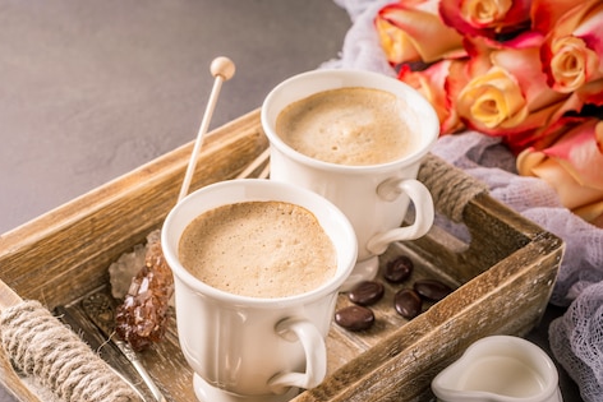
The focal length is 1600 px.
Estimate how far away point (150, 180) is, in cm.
76.8
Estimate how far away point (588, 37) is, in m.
0.794
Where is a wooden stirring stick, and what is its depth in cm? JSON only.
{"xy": [220, 77], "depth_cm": 76.9}
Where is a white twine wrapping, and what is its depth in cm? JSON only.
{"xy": [64, 364], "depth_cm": 67.2}
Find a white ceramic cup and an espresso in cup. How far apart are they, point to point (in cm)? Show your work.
White ceramic cup: pixel (253, 328), depth ~ 65.4 cm
Espresso in cup: pixel (258, 249), depth ~ 68.2 cm
Offset in the image plane ~ 3.3 cm
Depth offset = 68.2 - 65.4 = 2.8 cm
Total distance = sqrt(offset in the image plane**2 + depth offset**2) = sqrt(3.3**2 + 2.8**2) = 4.3 cm
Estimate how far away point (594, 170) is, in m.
0.804
